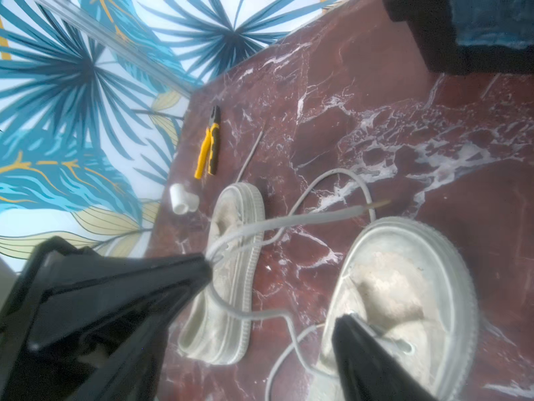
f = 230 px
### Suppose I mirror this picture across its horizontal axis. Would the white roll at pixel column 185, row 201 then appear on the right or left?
left

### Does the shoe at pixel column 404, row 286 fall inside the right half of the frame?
yes

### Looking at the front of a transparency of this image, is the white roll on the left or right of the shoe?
left

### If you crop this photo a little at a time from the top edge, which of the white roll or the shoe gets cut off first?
the white roll

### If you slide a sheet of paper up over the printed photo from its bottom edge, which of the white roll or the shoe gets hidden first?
the shoe

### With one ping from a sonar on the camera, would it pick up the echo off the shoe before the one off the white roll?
yes

